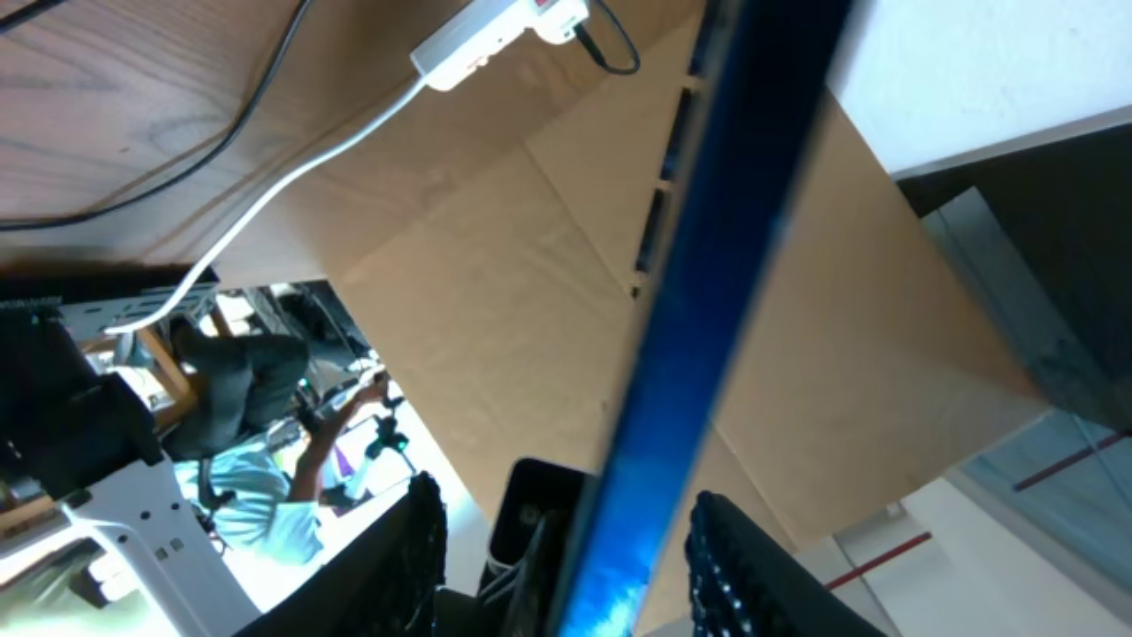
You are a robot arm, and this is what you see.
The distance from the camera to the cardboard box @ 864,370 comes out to 33.4 inches.
